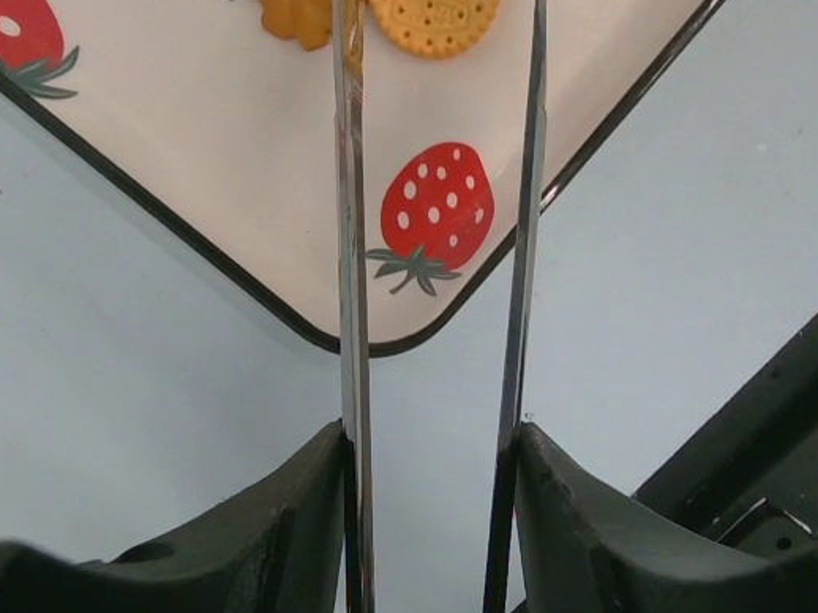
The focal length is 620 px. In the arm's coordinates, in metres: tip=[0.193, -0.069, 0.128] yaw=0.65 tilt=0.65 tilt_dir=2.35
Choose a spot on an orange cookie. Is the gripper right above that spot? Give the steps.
Orange cookie: at (435, 18)
Where the gripper would land: (461, 336)
Offset right in the image: about -0.008 m
Offset up in the image: about 0.120 m
Image right, in the arm's axes = (cos(yaw), sin(yaw)) = (cos(0.65), sin(0.65)) = (0.796, 0.605)
Image up, in the arm's axes = (-sin(yaw), cos(yaw)) = (-0.605, 0.796)
Move = offset right * image right + offset up * image up = -0.008 * (0.796, 0.605) + 0.120 * (-0.605, 0.796) = (-0.079, 0.091) m
Goal = tip + move = (0.193, -0.069) + (-0.079, 0.091) = (0.114, 0.022) m
Length of the move = sqrt((-0.079)^2 + 0.091^2) = 0.121 m
Lined up (within 0.02 m)? 0.121 >= 0.02, so no
